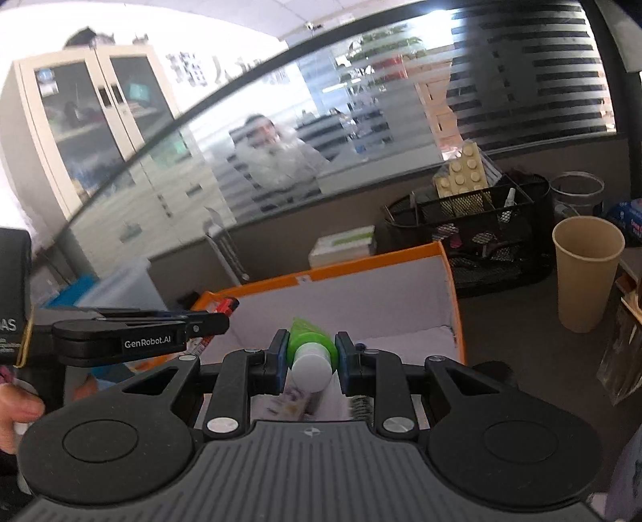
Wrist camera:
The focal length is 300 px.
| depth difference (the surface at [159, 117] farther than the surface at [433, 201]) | 861 millimetres. |
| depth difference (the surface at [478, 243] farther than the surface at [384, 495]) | 259 millimetres. |
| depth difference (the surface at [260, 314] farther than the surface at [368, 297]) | 55 millimetres. |
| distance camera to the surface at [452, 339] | 276 millimetres. |
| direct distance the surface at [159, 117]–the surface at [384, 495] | 1587 millimetres. |
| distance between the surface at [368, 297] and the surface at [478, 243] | 141 millimetres. |
